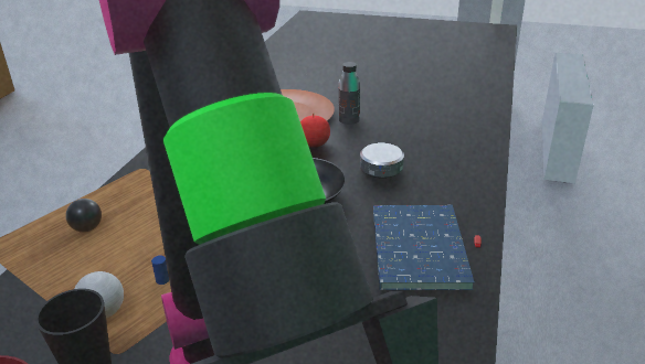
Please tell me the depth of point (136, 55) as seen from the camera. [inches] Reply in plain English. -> Close to 18.3 inches.
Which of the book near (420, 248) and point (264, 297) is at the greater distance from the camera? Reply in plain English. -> The book near (420, 248) is farther.
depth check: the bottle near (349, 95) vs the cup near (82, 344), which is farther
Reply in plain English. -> The bottle is deeper.
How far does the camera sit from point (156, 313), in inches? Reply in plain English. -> Maybe 33.6 inches.
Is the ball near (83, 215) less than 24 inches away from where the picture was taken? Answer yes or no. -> no
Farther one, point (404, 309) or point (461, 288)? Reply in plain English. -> The more distant is point (461, 288).
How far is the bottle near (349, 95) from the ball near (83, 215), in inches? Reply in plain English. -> Approximately 23.9 inches.
